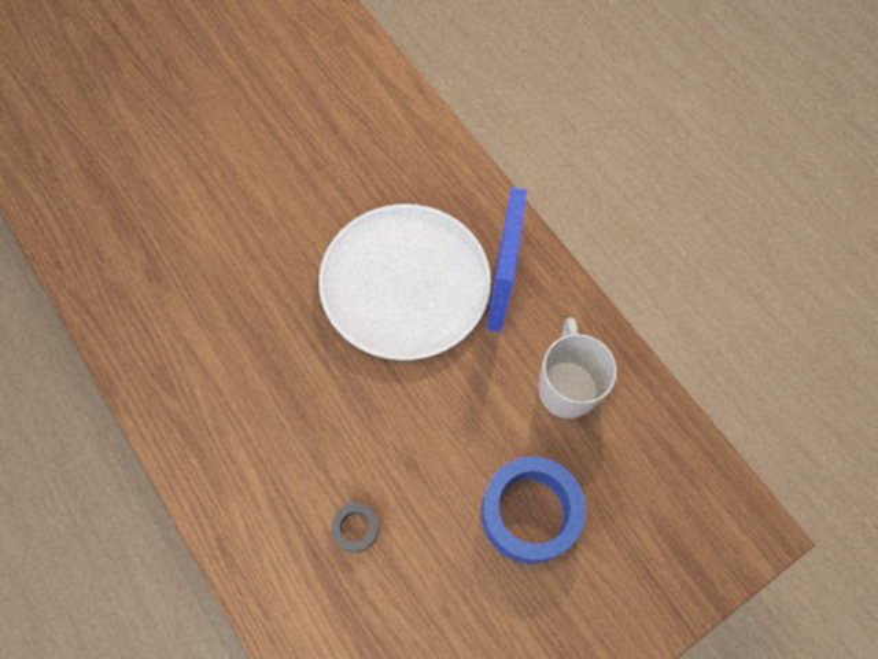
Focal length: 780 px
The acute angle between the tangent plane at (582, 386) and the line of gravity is 90°.
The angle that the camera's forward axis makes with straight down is 22°.
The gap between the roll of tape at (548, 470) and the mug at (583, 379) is 6.0 centimetres.
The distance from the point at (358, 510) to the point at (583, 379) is 30.2 centimetres.
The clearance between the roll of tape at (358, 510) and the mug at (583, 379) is 22.8 centimetres.
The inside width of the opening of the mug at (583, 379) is 7.6 centimetres.
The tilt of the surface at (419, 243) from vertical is 90°.
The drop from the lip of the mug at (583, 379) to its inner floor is 7.6 centimetres.
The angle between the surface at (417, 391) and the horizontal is 0°.
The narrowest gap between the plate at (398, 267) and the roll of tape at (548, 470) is 15.3 centimetres.
